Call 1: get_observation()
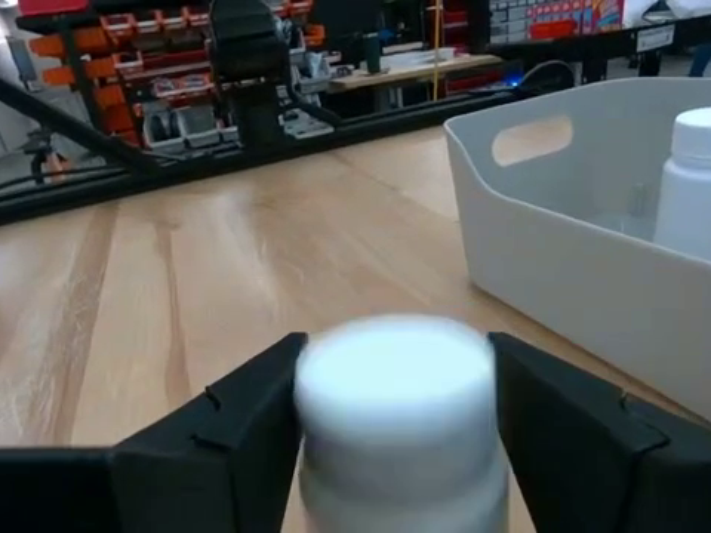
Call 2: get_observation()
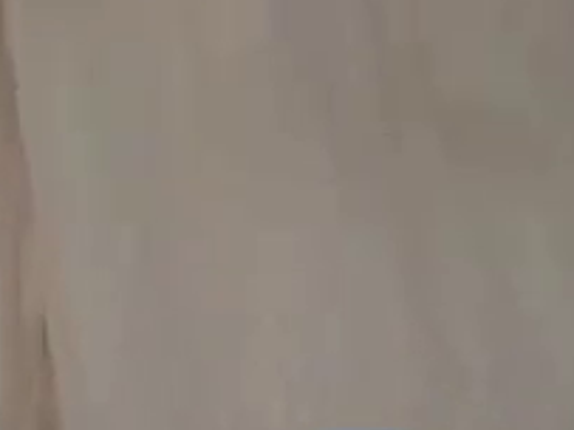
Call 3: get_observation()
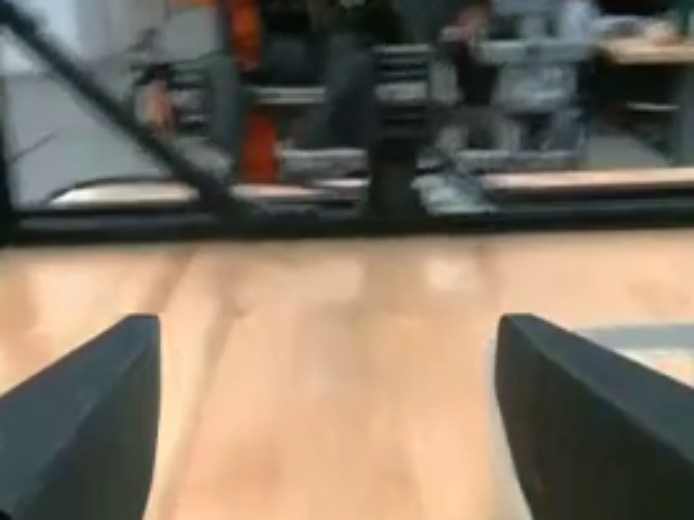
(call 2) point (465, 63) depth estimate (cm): 21
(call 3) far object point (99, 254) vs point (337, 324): point (99, 254)
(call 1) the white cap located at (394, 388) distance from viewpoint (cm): 8
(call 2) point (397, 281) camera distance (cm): 19
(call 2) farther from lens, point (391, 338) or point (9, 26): point (9, 26)
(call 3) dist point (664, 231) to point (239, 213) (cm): 35
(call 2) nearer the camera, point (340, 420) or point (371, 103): point (340, 420)
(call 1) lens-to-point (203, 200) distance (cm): 48
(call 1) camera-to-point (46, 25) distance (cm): 191
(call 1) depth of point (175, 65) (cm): 181
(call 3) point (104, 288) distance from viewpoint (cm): 64
